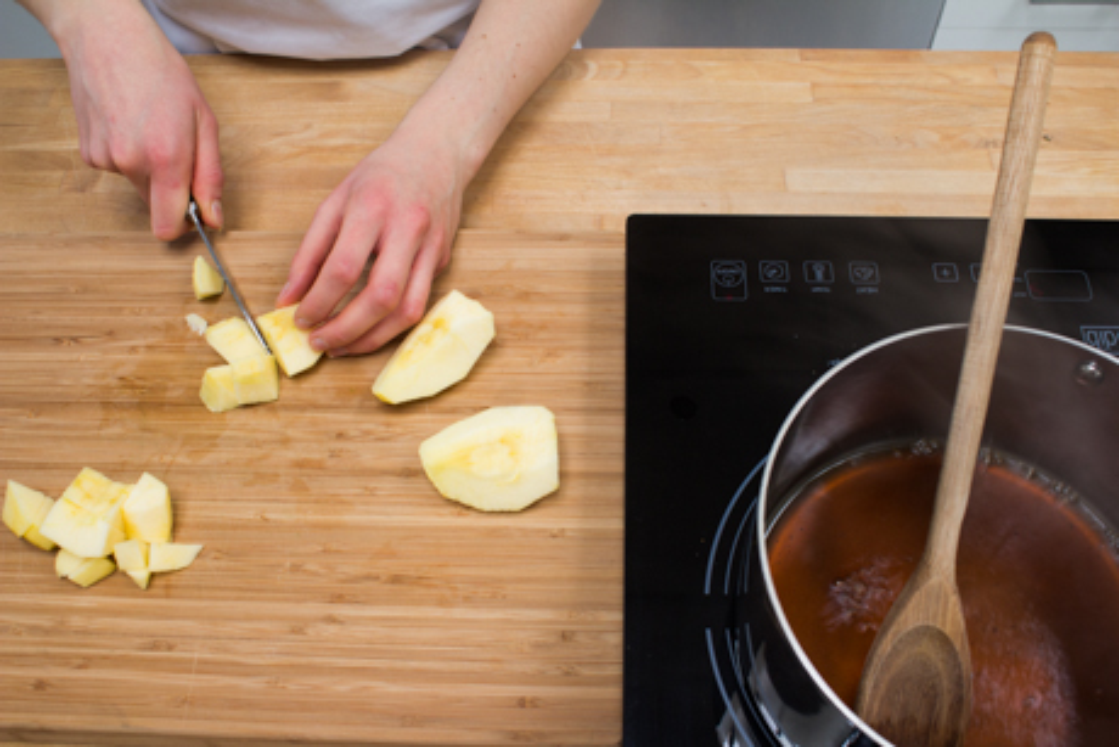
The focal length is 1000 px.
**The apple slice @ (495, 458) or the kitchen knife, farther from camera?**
the kitchen knife

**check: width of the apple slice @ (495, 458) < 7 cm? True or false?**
true

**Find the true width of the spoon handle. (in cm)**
1.3 cm

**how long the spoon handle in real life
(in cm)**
22.4 cm

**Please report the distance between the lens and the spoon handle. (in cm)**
41.5 cm

